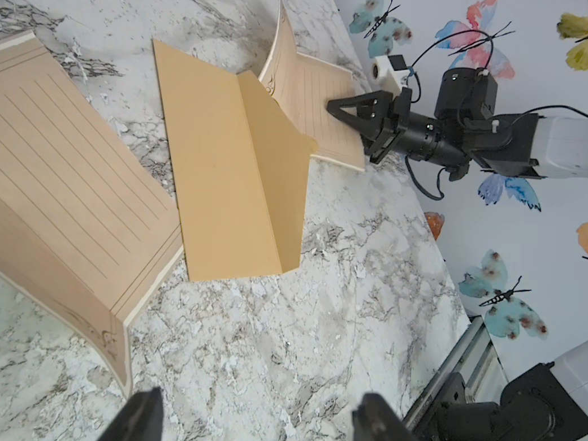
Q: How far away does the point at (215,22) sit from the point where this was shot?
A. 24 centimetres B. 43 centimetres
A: B
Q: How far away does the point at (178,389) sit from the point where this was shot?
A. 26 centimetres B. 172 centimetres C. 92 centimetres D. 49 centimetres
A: A
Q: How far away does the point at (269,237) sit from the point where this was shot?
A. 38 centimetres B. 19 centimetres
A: A
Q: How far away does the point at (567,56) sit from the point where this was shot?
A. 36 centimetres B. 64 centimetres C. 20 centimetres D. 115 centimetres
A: B
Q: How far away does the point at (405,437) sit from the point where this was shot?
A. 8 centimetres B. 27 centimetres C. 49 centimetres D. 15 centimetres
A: A
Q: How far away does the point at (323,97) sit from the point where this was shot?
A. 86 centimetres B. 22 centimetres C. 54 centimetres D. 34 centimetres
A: C
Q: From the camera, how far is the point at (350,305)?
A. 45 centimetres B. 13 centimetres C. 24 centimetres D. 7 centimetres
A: A
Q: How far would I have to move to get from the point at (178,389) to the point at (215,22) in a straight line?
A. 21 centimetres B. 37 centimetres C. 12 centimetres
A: B
